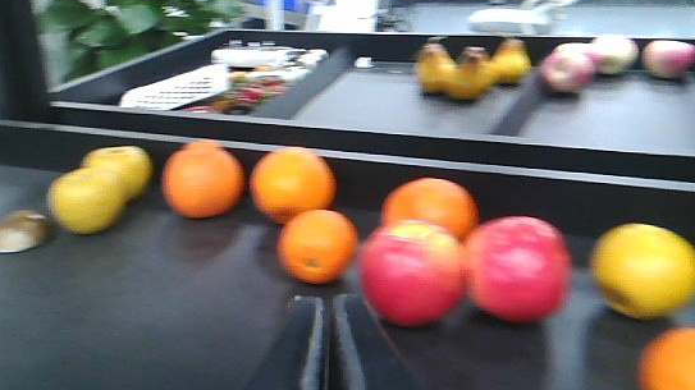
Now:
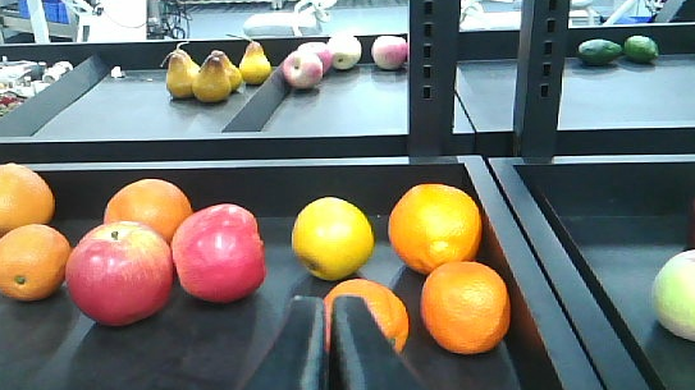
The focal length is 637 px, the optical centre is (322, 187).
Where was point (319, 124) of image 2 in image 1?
[590, 134]
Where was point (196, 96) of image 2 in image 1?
[449, 92]
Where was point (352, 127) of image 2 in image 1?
[629, 141]
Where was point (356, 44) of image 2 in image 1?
[628, 47]
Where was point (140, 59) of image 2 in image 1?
[387, 51]
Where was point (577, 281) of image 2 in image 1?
out of view
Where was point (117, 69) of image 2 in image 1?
[365, 60]
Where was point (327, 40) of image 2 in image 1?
[588, 41]
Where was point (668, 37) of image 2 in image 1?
out of view
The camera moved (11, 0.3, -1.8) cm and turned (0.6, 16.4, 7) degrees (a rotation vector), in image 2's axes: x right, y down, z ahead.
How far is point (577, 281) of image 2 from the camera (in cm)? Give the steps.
Match in image 1: out of view, so can't triangulate
Estimated depth ≈ 51.2 cm
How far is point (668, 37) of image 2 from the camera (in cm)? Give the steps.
Match in image 1: out of view, so can't triangulate
Estimated depth ≈ 140.1 cm
